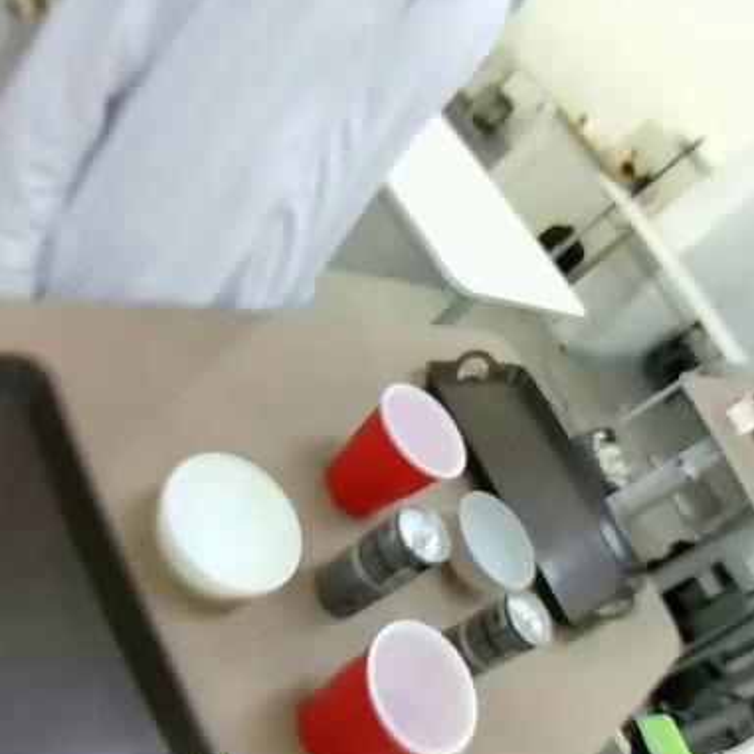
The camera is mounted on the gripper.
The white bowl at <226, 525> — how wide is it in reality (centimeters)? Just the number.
10.9

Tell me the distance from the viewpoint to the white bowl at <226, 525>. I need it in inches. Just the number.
19.7

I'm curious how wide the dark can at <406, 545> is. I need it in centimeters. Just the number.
4.8

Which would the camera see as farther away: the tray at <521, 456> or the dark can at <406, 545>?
tray

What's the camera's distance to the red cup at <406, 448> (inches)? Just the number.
23.9

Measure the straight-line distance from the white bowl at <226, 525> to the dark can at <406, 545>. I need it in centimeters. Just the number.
13.2

